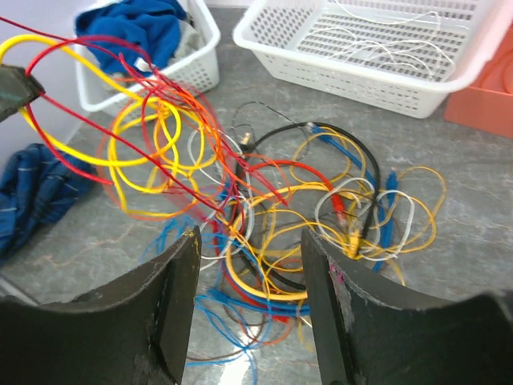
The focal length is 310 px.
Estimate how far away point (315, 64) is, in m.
0.42
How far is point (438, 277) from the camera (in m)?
0.36
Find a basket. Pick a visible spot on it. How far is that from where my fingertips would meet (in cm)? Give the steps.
Where the fingertips would meet: pixel (251, 237), depth ≈ 14.9 cm
Basket: pixel (298, 38), depth ≈ 58.4 cm
Ahead = object depth - fingertip depth = 58.4 - 14.9 = 43.5 cm
Right of the fingertips ≈ 8.3 cm
Down from the fingertips ≈ -31.1 cm
Total distance = sqrt(ahead^2 + right^2 + down^2) = sqrt(43.5^2 + 8.3^2 + (-31.1)^2) = 54.1 cm
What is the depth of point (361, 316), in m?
0.07
